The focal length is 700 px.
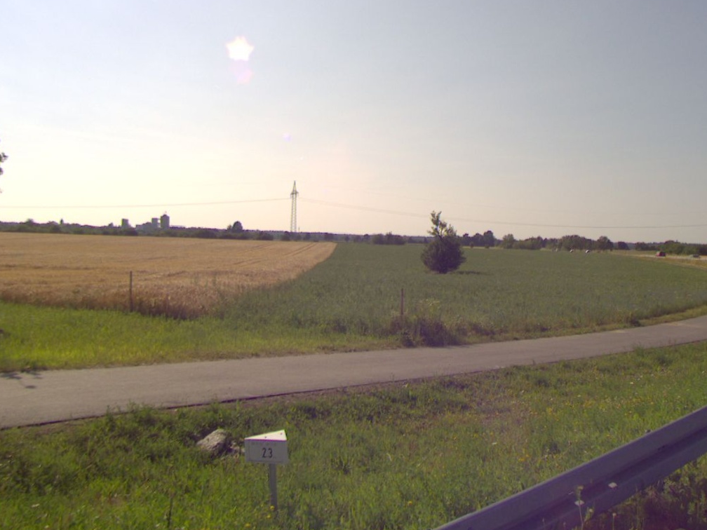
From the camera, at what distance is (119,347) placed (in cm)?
1316

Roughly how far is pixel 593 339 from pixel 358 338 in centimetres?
732

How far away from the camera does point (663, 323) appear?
88.4 feet

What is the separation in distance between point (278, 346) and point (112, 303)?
25.7 feet

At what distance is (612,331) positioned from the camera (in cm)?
2270

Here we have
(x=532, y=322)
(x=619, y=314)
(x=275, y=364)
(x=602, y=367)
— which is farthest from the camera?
(x=619, y=314)

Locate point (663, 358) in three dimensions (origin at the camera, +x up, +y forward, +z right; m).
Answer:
(-2.00, 15.41, 6.90)

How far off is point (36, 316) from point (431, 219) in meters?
61.6

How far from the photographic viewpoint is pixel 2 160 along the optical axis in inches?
560

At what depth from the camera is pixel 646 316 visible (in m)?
29.4

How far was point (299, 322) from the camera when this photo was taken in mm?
18214

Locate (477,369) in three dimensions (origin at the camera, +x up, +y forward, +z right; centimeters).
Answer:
(-175, 1215, 217)

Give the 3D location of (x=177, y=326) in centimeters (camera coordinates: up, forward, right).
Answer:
(-148, 1763, -440)

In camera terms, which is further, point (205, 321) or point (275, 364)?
point (205, 321)

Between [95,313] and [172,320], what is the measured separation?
2.26 metres

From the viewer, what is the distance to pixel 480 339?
17.8 m

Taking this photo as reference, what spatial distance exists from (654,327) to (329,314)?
12852 mm

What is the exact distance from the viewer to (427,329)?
17.0 metres

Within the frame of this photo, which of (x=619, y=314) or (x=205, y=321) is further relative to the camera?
(x=619, y=314)

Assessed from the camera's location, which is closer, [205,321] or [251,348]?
[251,348]

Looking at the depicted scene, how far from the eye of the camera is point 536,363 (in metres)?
13.3

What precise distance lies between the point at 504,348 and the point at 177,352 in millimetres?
7588

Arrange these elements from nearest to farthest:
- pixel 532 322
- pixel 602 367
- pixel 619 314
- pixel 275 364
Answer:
1. pixel 275 364
2. pixel 602 367
3. pixel 532 322
4. pixel 619 314
